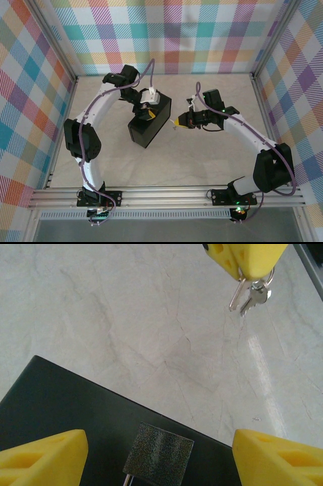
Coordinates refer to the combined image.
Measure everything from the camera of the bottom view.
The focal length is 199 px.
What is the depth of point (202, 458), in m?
0.113
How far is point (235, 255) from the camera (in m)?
0.115
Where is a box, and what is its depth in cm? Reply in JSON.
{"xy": [60, 405], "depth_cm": 12.9}
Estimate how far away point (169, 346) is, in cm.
32.9
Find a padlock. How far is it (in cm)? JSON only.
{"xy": [159, 456], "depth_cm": 10.2}
